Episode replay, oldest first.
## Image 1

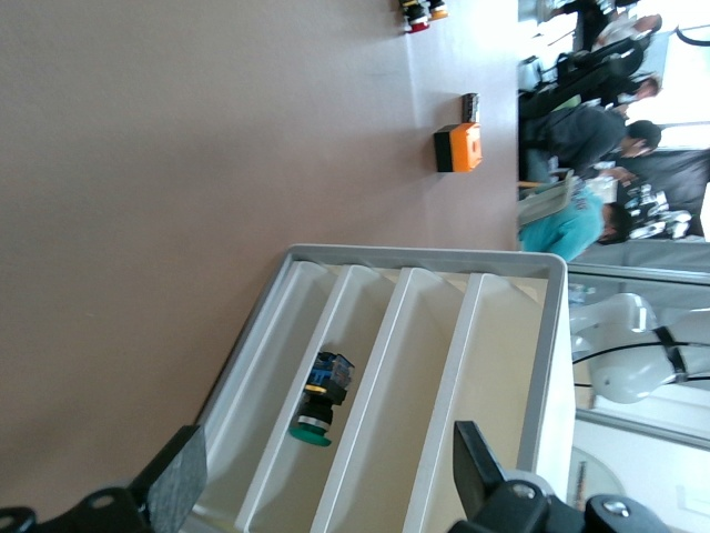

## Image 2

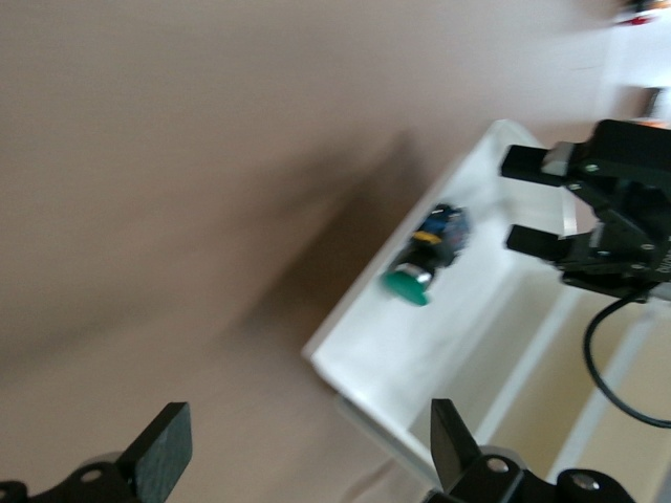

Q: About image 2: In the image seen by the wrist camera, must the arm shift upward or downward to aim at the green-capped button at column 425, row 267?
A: up
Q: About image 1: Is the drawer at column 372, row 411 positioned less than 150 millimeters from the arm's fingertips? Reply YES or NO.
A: NO
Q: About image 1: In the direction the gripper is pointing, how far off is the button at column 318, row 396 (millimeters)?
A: 210
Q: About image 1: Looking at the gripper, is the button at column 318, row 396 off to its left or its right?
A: left
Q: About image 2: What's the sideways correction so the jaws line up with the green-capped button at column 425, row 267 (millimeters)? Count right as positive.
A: +82
